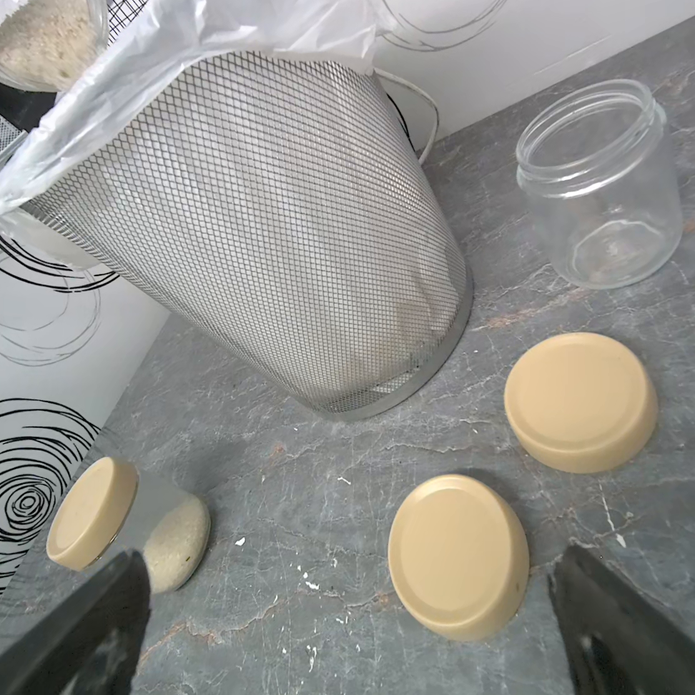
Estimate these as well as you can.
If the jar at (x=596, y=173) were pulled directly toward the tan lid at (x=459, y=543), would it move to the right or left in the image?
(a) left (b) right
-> a
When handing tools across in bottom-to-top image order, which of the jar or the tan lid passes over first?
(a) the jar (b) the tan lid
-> b
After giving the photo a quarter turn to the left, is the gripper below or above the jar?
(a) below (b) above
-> a
